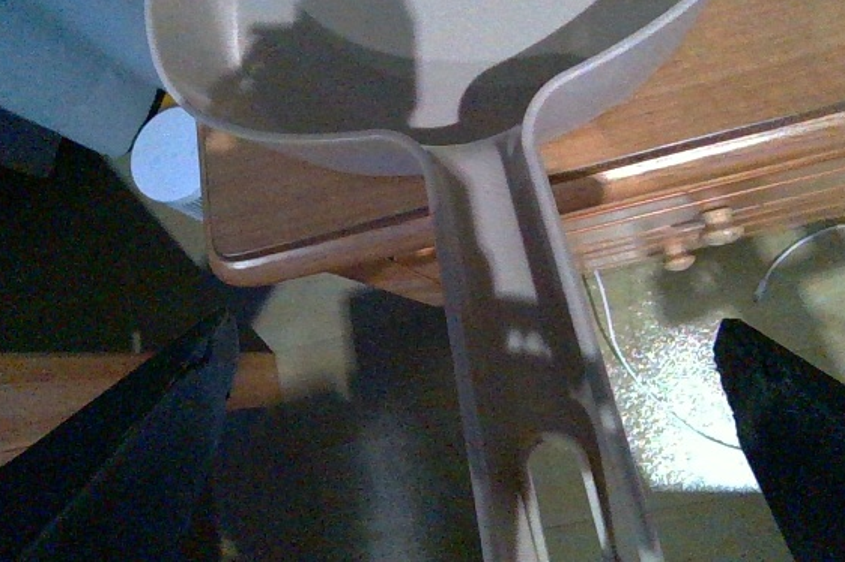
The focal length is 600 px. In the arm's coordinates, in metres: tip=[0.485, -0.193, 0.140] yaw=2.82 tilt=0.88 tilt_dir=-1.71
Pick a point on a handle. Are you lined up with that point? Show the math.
Handle: at (531, 373)
Where the gripper would land if it went straight down: (492, 356)
Gap right in the image ~ 0.009 m
Gap up in the image ~ -0.003 m
Image right, in the arm's axes = (cos(yaw), sin(yaw)) = (cos(2.82), sin(2.82)) = (-0.949, 0.316)
Image up, in the arm's axes = (-sin(yaw), cos(yaw)) = (-0.316, -0.949)
Move = gap right * image right + gap up * image up = 0.009 * (-0.949, 0.316) + (-0.003) * (-0.316, -0.949) = (-0.008, 0.006) m
New position = tip + move = (0.485, -0.193) + (-0.008, 0.006) = (0.477, -0.187) m
Distance to move = sqrt((-0.008)**2 + 0.006**2) = 0.010 m
Lined up (within 0.02 m)? 0.010 < 0.02, so yes
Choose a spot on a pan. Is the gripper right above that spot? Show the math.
Pan: at (433, 12)
Where the gripper would land if it went straight down: (492, 356)
Gap right in the image ~ -0.026 m
Gap up in the image ~ 0.145 m
Image right, in the arm's axes = (cos(yaw), sin(yaw)) = (cos(2.82), sin(2.82)) = (-0.949, 0.316)
Image up, in the arm's axes = (-sin(yaw), cos(yaw)) = (-0.316, -0.949)
Move = gap right * image right + gap up * image up = -0.026 * (-0.949, 0.316) + 0.145 * (-0.316, -0.949) = (-0.021, -0.146) m
New position = tip + move = (0.485, -0.193) + (-0.021, -0.146) = (0.464, -0.339) m
Distance to move = sqrt((-0.021)**2 + (-0.146)**2) = 0.148 m
Lined up (within 0.02 m)? 0.148 >= 0.02, so no
